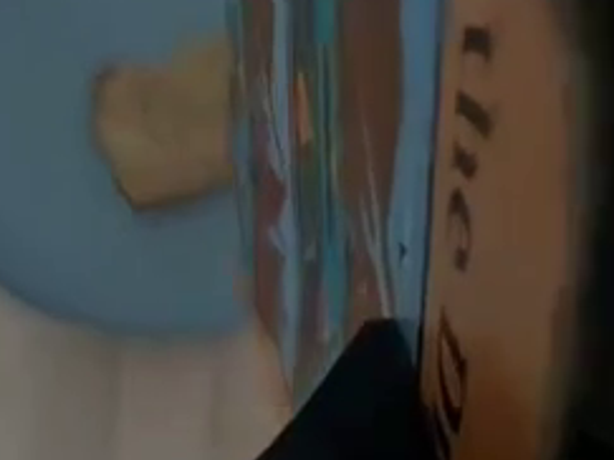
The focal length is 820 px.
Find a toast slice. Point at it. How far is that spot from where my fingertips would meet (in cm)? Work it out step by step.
Where the fingertips would meet: at (415, 365), depth: about 11.0 cm
Toast slice: at (157, 127), depth: about 43.3 cm
Forward = object depth - fingertip depth = 43.3 - 11.0 = 32.3 cm
Right of the fingertips: about -10.6 cm
Down from the fingertips: about -6.9 cm
Distance = sqrt(forward^2 + right^2 + down^2) = sqrt(32.3^2 + (-10.6)^2 + (-6.9)^2) = 34.7 cm
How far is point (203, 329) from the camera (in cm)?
42.7
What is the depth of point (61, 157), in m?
0.422
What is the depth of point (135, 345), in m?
0.421
